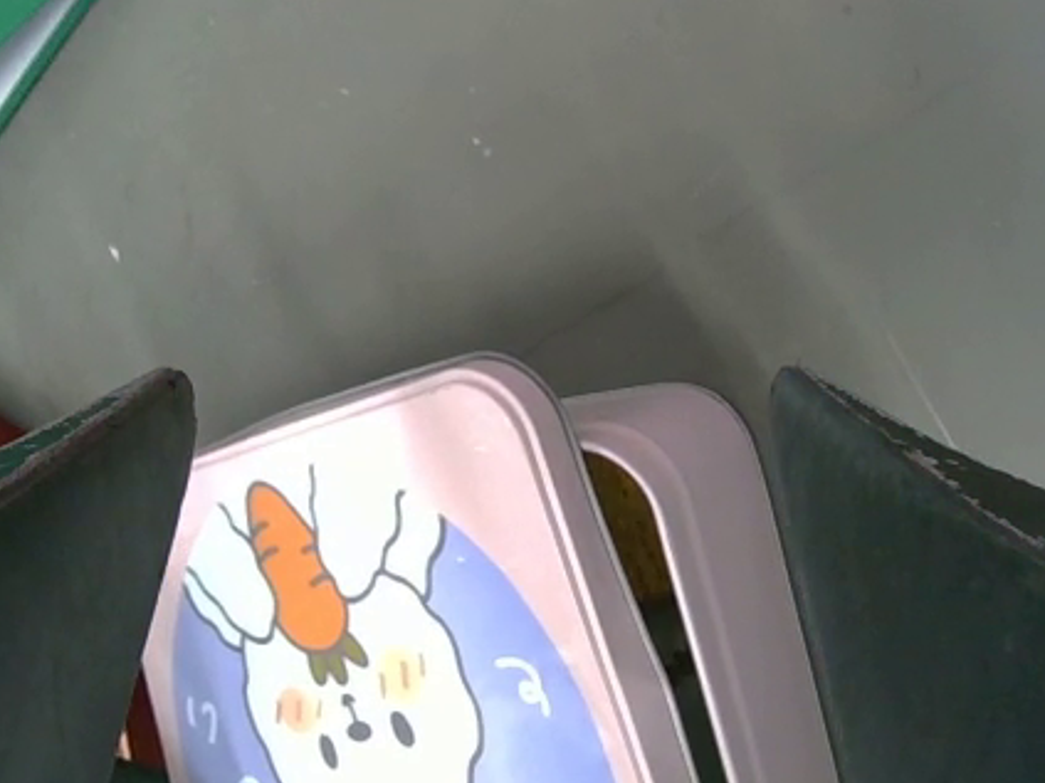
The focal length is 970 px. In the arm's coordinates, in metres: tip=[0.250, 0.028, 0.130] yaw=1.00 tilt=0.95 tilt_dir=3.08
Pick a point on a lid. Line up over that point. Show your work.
Lid: pixel (396, 650)
Where the gripper would land: (746, 305)
Error right in the image: about -0.064 m
Error up in the image: about -0.084 m
Image right, in the arm's axes = (cos(yaw), sin(yaw)) = (cos(1.00), sin(1.00)) = (0.540, 0.841)
Image up, in the arm's axes = (-sin(yaw), cos(yaw)) = (-0.841, 0.540)
Move = error right * image right + error up * image up = -0.064 * (0.540, 0.841) + (-0.084) * (-0.841, 0.540) = (0.036, -0.099) m
New position = tip + move = (0.250, 0.028) + (0.036, -0.099) = (0.286, -0.071) m
Length of the move = sqrt(0.036^2 + (-0.099)^2) = 0.105 m
Lined up to begin with (within 0.02 m)? 0.105 >= 0.02, so no
